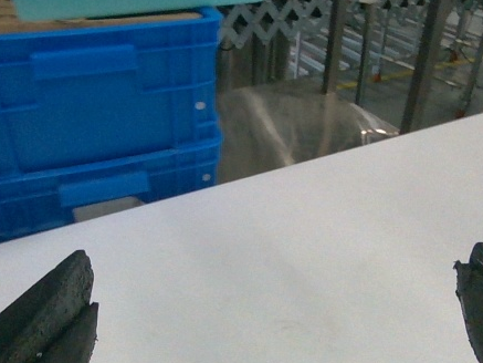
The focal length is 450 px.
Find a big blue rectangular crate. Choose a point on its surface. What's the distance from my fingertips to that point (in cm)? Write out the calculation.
Where the fingertips would meet: pixel (281, 267), depth ~ 10.0 cm
Big blue rectangular crate: pixel (33, 101), depth ~ 48.2 cm
Ahead = object depth - fingertip depth = 48.2 - 10.0 = 38.2 cm
Right of the fingertips ~ -23.4 cm
Down from the fingertips ~ -9.3 cm
Total distance = sqrt(ahead**2 + right**2 + down**2) = sqrt(38.2**2 + (-23.4)**2 + (-9.3)**2) = 45.8 cm
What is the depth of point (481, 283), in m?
0.094
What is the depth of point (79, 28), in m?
0.478
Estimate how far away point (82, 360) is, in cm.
9.2
